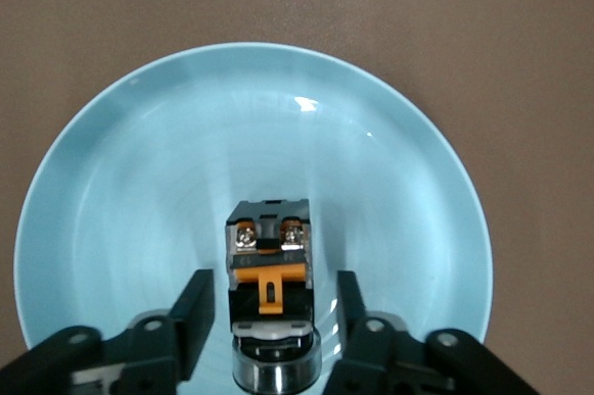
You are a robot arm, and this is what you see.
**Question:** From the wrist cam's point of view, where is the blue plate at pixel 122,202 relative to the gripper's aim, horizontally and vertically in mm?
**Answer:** 64 mm to the left, 42 mm up

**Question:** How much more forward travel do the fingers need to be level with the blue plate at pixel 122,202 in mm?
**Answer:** 5 mm

